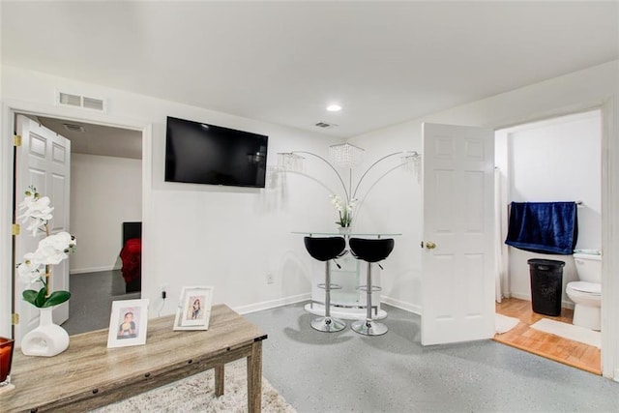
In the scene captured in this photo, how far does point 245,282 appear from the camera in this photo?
3.54m

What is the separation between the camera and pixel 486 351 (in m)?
2.56

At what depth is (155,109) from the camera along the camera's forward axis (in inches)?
117

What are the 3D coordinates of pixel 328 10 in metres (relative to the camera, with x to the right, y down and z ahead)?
(0.11, -1.11, 1.62)

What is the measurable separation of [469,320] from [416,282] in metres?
0.82

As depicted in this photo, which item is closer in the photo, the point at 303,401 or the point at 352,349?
the point at 303,401

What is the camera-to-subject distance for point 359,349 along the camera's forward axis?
2.58 metres

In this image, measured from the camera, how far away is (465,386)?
2.04m

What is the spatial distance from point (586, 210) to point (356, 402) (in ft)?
12.3

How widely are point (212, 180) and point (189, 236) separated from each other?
0.67m

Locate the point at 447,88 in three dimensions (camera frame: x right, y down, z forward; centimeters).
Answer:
(127, -109, 264)

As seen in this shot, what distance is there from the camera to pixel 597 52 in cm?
206

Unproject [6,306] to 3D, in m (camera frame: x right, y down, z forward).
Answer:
(-2.49, 0.82, 2.34)

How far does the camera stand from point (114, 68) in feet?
7.63

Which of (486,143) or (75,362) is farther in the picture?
(486,143)

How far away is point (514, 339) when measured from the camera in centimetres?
279

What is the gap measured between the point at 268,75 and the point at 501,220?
12.1ft

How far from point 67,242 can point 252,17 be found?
5.05 feet

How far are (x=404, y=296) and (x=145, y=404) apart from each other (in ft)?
9.60

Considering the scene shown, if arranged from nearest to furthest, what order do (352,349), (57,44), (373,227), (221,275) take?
(57,44) → (352,349) → (221,275) → (373,227)

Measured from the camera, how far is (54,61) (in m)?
2.22

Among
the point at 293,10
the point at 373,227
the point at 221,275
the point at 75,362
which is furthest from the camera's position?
the point at 373,227

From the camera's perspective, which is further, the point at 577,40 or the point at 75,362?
the point at 577,40
